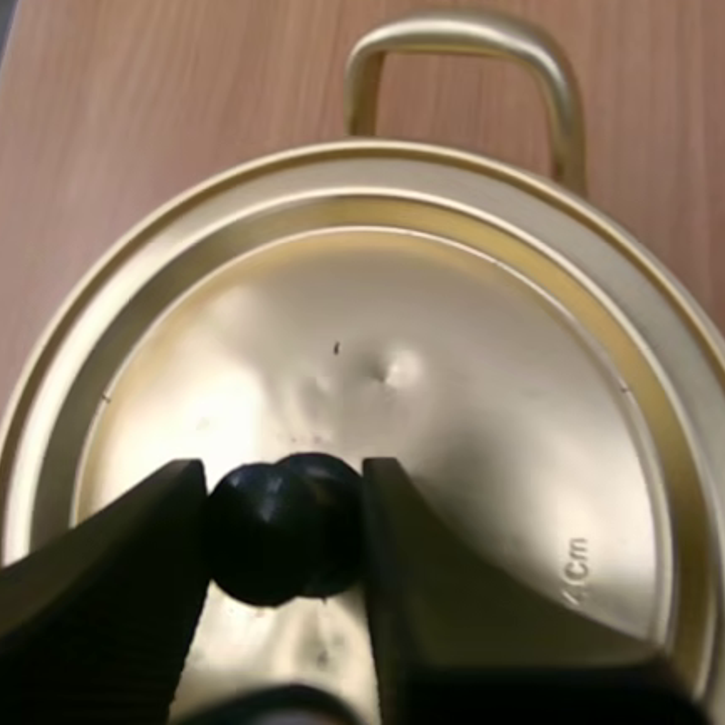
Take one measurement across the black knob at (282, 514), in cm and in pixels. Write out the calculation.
Actual span ≈ 2.4 cm
Endpoints: (282, 461), (282, 601)
Apparent span = 601 − 461 = 140 px
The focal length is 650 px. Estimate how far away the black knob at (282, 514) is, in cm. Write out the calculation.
Depth = focal length × actual span ÷ apparent span = 650 × 2.4 ÷ 140 = 11.1 cm
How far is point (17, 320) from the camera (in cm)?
24.9
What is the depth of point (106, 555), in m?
0.083
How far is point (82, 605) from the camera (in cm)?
7.4
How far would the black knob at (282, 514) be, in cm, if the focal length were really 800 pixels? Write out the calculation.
Depth = focal length × actual span ÷ apparent span = 800 × 2.4 ÷ 140 = 13.7 cm
